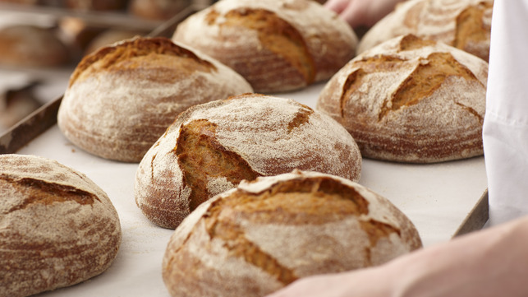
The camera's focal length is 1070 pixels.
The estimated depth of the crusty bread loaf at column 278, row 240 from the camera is 91.3 cm.
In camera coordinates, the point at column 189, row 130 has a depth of 114.5 cm.
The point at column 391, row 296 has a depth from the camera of 79.0 cm.
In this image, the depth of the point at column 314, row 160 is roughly 114.1 cm.
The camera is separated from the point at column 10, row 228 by 98.6 cm.
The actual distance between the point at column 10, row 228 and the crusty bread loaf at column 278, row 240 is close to 25.2 cm.
